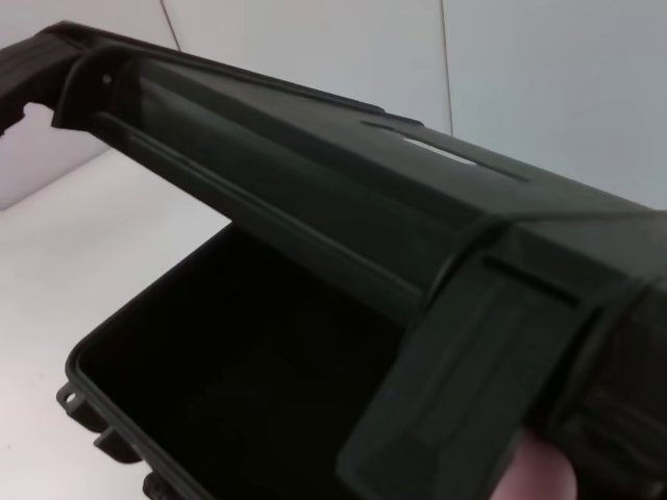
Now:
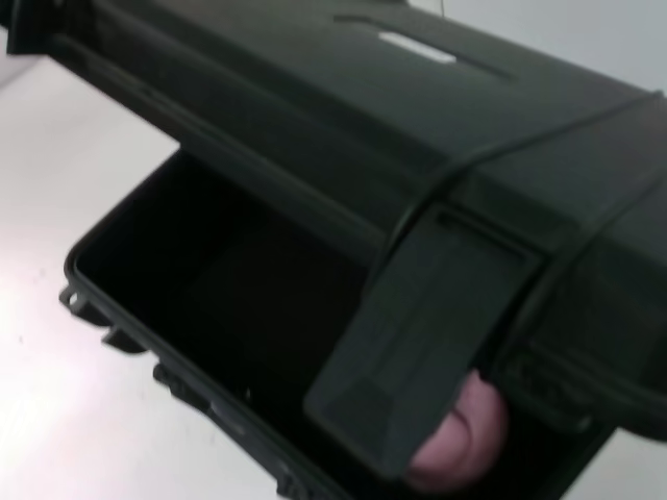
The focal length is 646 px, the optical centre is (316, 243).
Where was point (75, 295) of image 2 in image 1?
[73, 394]
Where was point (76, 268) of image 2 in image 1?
[78, 365]
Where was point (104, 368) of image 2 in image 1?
[91, 483]
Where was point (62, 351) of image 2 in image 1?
[48, 462]
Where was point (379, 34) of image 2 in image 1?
[404, 138]
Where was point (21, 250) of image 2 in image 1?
[22, 354]
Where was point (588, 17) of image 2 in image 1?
[593, 160]
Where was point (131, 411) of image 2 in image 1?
out of view
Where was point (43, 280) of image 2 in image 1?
[39, 386]
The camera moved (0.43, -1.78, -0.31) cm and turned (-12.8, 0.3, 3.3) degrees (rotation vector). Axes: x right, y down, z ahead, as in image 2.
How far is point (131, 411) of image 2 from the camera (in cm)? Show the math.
In image 1: out of view, so can't triangulate
Depth ≈ 37.9 cm
